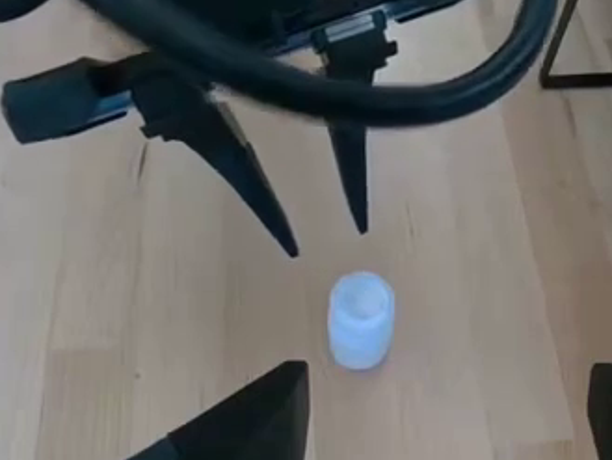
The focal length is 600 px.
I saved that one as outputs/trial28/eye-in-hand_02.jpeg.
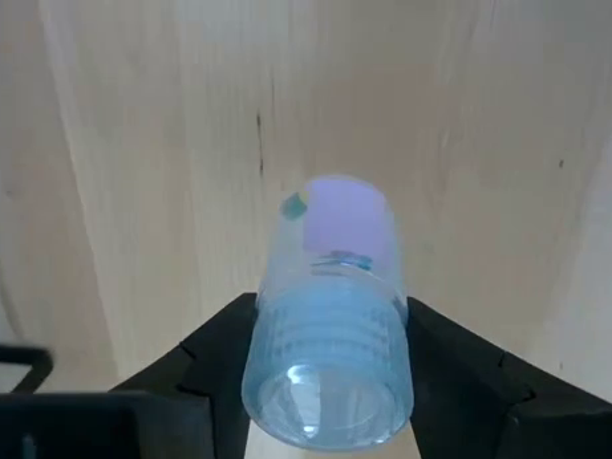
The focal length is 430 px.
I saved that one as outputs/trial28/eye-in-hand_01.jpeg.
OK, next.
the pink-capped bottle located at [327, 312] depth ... 0.079m
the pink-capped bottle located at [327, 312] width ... 0.031m
